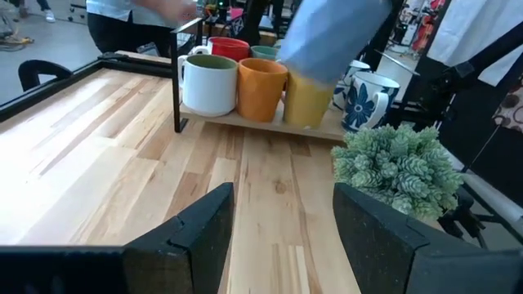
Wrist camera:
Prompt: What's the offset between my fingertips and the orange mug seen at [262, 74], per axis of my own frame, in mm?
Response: 12 mm left, 22 mm up and 363 mm forward, gripper frame.

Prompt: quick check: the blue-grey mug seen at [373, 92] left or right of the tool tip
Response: Right for the blue-grey mug seen at [373, 92].

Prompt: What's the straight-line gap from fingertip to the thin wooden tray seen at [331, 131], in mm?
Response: Close to 429 mm.

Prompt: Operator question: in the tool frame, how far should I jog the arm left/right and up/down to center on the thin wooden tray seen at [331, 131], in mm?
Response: The alignment correction needed for the thin wooden tray seen at [331, 131] in the end effector's frame is 122 mm right and 89 mm down.

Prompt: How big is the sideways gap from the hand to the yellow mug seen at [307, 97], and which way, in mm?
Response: Should be 68 mm right.

